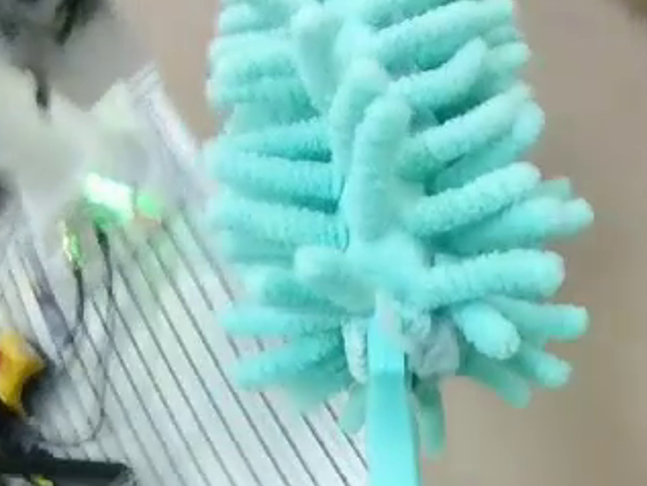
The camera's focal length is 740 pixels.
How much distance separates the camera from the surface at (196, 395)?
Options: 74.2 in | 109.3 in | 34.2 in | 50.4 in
34.2 in
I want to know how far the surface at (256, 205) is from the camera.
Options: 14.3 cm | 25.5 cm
14.3 cm
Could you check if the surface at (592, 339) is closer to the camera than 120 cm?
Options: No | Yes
Yes
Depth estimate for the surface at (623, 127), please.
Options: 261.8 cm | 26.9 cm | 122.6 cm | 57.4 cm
57.4 cm
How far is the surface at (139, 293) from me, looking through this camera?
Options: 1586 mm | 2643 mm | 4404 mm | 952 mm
952 mm
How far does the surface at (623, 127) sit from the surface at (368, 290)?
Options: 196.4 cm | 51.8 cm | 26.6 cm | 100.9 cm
51.8 cm
